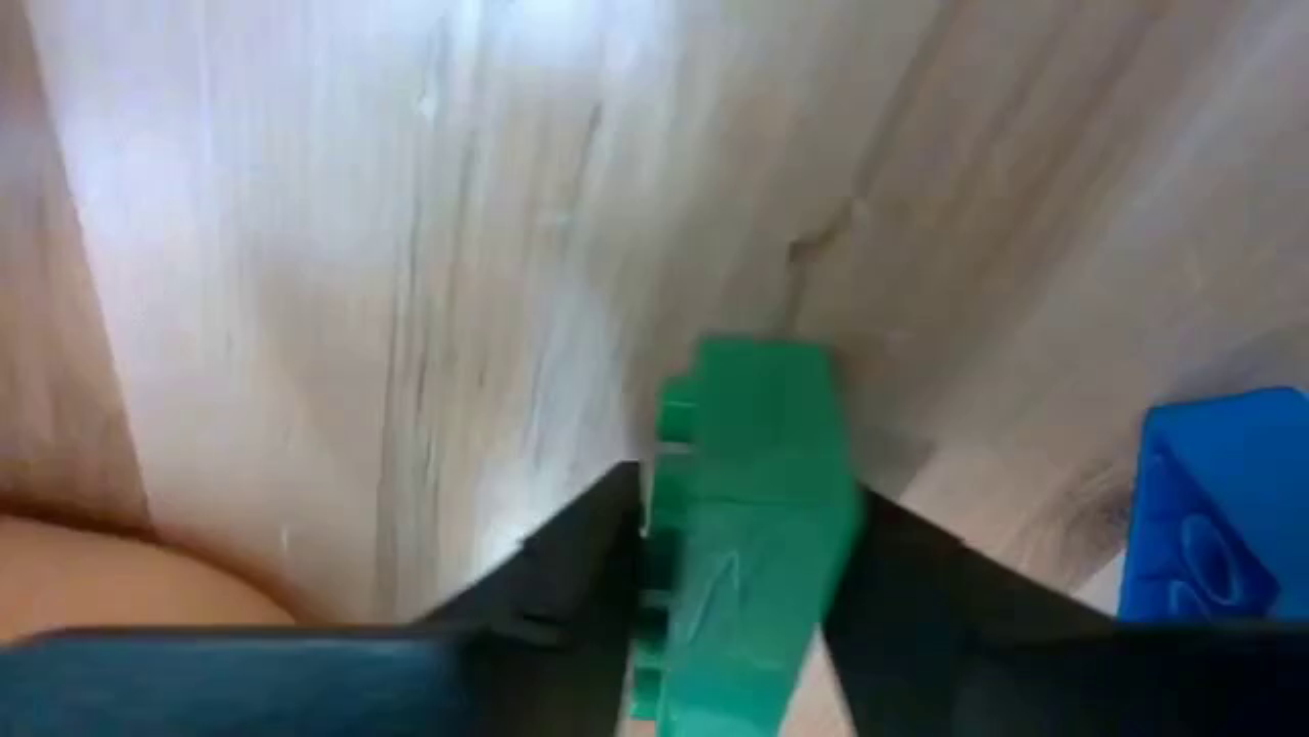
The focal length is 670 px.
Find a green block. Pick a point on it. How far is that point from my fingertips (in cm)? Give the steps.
Where the fingertips would meet: pixel (722, 490), depth ~ 11.0 cm
Green block: pixel (751, 521), depth ~ 7.4 cm
Ahead = object depth - fingertip depth = 7.4 - 11.0 = -3.6 cm
Right of the fingertips ~ 0.0 cm
Down from the fingertips ~ -0.3 cm
Straight-line distance = sqrt(ahead**2 + right**2 + down**2) = sqrt((-3.6)**2 + 0.0**2 + (-0.3)**2) = 3.6 cm
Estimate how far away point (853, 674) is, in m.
0.08
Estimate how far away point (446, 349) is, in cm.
9.9
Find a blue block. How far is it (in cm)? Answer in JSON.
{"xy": [1215, 566], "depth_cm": 8.5}
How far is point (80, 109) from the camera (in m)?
0.08
